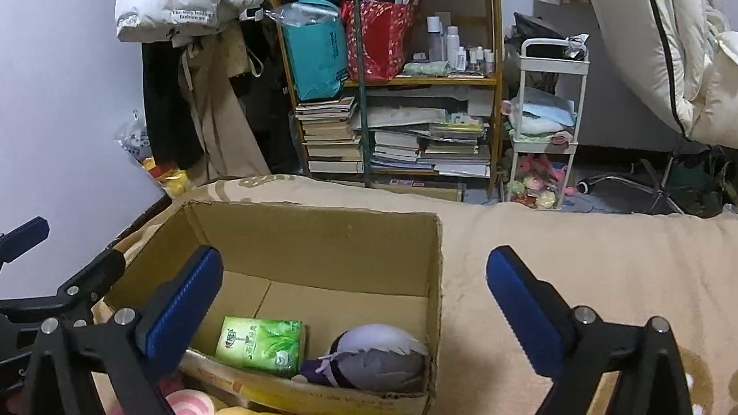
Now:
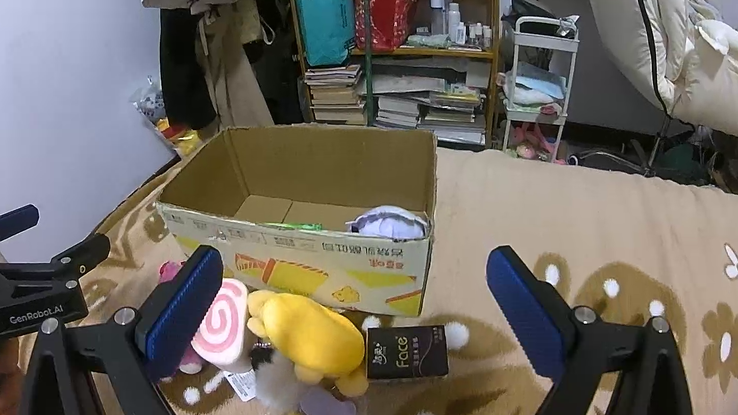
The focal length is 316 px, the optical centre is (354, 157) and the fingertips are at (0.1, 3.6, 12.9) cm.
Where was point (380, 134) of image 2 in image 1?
[371, 215]
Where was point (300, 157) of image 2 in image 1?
[275, 238]
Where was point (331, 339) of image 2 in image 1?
out of view
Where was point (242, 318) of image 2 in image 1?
out of view
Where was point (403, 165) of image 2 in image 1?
[401, 249]
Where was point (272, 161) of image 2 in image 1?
[244, 240]
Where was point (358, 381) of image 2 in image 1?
out of view
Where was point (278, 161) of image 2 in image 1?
[251, 240]
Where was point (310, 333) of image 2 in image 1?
out of view
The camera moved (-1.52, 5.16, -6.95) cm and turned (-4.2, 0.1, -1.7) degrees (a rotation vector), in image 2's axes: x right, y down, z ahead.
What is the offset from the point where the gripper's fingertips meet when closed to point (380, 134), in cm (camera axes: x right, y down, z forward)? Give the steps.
In image 1: (371, 215)
Lens distortion: small
With the camera's turn undone = (371, 215) rotated by (4.2, -0.1, 1.7) degrees = (369, 192)
Parallax in y = 192 - 134 = 58 px
Pixels from centre = 192 - 157 = 35 px
Depth = (focal length * move down - pixels from centre * move ahead) / parallax = (316 * 5.16 - 35 * (-6.95)) / 58 = (1630.56 - (-243.25)) / 58 = 1873.81 / 58 = 32.3 cm
Right of the camera = (x - centre x) * depth / focal length = (380 - 354) * 32.3 / 316 = 2.7 cm
Down from the camera = (y - centre y) * depth / focal length = (134 - 157) * 32.3 / 316 = -2.4 cm
From the fingertips = (right, down, depth) - fingertips = (2.7, -2.4, 32.3) - (0.1, 3.6, 12.9) = (2.6, -6.0, 19.4) cm
Between the fingers? no
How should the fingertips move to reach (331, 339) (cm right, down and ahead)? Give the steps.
In image 1: out of view, so can't triangulate
Depth ~ 19.6 cm
Right of the camera ~ -1.6 cm
Down from the camera ~ 12.8 cm
From the fingertips = (right, down, depth) - fingertips = (-1.6, 12.8, 19.6) - (0.1, 3.6, 12.9) = (-1.7, 9.2, 6.7) cm
Between the fingers? no
